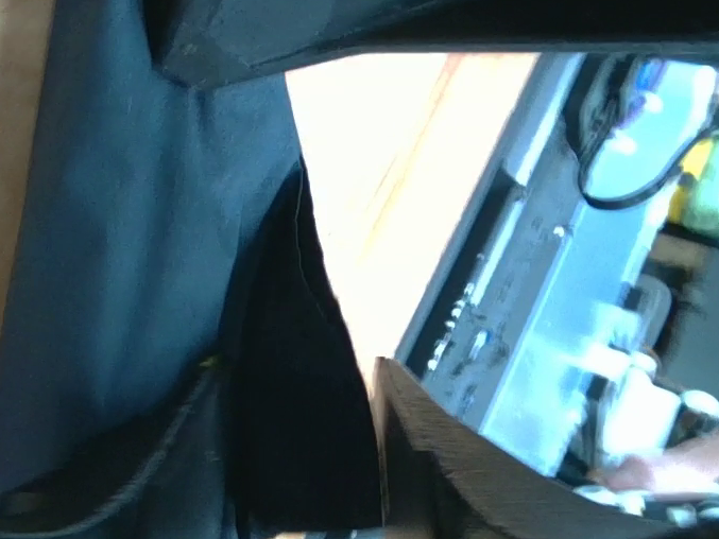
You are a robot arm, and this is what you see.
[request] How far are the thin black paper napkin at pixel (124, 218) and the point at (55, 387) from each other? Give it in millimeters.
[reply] roughly 29 mm
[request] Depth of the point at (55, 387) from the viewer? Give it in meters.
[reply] roughly 0.103 m
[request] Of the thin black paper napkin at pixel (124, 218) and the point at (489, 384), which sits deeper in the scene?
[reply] the point at (489, 384)
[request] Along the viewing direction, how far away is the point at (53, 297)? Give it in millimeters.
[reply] roughly 100 mm
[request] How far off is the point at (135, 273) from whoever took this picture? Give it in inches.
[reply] roughly 4.3 in
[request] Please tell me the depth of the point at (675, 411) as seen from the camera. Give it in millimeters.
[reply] roughly 997 mm
